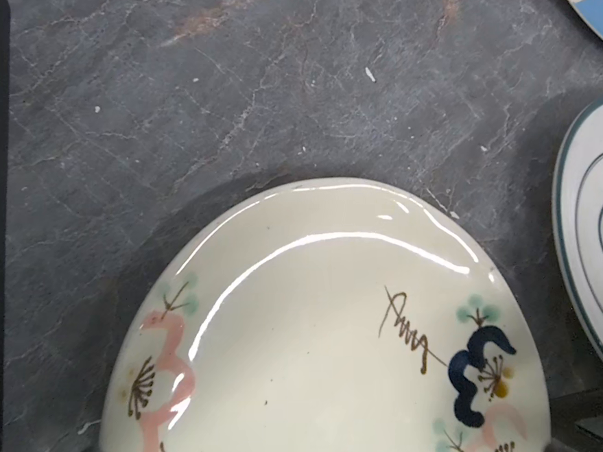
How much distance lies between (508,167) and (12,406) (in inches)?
10.68

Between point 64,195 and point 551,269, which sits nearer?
point 64,195

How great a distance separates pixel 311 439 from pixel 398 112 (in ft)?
0.544

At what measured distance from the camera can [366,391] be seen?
0.217 metres

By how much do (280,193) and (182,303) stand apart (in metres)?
0.060

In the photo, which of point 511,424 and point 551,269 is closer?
point 511,424

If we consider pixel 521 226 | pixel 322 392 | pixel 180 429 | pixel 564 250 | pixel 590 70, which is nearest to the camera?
pixel 180 429

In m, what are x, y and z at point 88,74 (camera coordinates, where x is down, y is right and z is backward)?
(-0.064, -0.096, -0.212)

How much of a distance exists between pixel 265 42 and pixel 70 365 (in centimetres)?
16.8

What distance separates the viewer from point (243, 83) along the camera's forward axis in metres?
0.235

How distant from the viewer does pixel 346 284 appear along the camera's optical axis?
22.4cm

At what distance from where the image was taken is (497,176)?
0.271 meters

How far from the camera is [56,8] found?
0.701 feet

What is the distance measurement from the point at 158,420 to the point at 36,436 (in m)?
0.044

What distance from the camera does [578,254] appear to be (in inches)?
10.55

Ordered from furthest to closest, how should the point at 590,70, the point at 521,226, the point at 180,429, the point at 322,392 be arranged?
the point at 590,70 → the point at 521,226 → the point at 322,392 → the point at 180,429

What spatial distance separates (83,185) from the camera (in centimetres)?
20.2

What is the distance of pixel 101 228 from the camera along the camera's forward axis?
0.201m

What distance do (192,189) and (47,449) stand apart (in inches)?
4.31

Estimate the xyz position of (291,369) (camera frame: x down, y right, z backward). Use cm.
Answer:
(5.9, -0.4, -20.8)

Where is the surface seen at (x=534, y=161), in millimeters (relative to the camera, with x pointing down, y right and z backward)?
(-38, 149, -283)

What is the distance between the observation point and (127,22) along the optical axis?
8.75 inches

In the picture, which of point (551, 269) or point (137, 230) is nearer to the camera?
point (137, 230)
